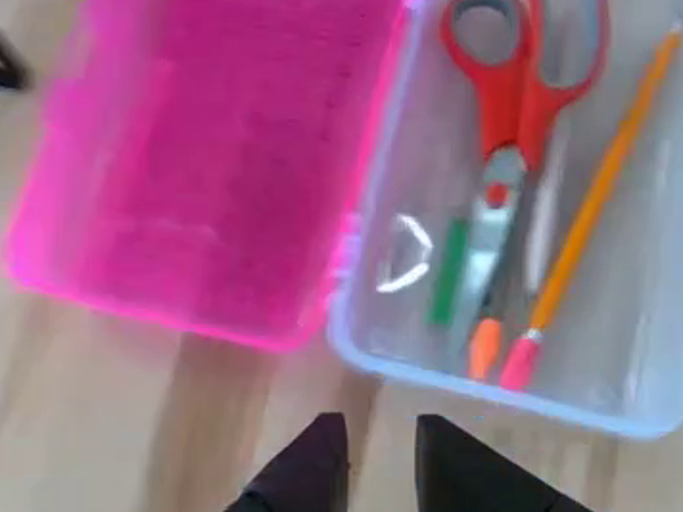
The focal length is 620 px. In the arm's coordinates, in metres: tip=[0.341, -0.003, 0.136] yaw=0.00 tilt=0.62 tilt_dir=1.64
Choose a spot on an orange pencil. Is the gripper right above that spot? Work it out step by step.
Orange pencil: pixel (524, 353)
Spot straight below the gripper: (381, 481)
Gap right in the image ≈ 0.059 m
Gap up in the image ≈ 0.050 m
Image right, in the arm's axes = (cos(yaw), sin(yaw)) = (cos(0.00), sin(0.00)) = (1.000, 0.000)
Image up, in the arm's axes = (-sin(yaw), cos(yaw)) = (0.000, 1.000)
Move = gap right × image right + gap up × image up = 0.059 × (1.000, 0.000) + 0.050 × (0.000, 1.000) = (0.059, 0.050) m
Target = tip + move = (0.341, -0.003) + (0.059, 0.050) = (0.400, 0.047) m
Distance to move = √(0.059² + 0.050²) = 0.077 m
Lined up (within 0.02 m)? 0.077 ≥ 0.02, so no
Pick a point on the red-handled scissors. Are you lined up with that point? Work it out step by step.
Red-handled scissors: pixel (524, 100)
Spot straight below the gripper: (381, 481)
Gap right in the image ≈ 0.065 m
Gap up in the image ≈ 0.158 m
Image right, in the arm's axes = (cos(yaw), sin(yaw)) = (cos(0.00), sin(0.00)) = (1.000, 0.000)
Image up, in the arm's axes = (-sin(yaw), cos(yaw)) = (0.000, 1.000)
Move = gap right × image right + gap up × image up = 0.065 × (1.000, 0.000) + 0.158 × (0.000, 1.000) = (0.065, 0.158) m
Target = tip + move = (0.341, -0.003) + (0.065, 0.158) = (0.406, 0.155) m
Distance to move = √(0.065² + 0.158²) = 0.171 m
Lined up (within 0.02 m)? 0.171 ≥ 0.02, so no
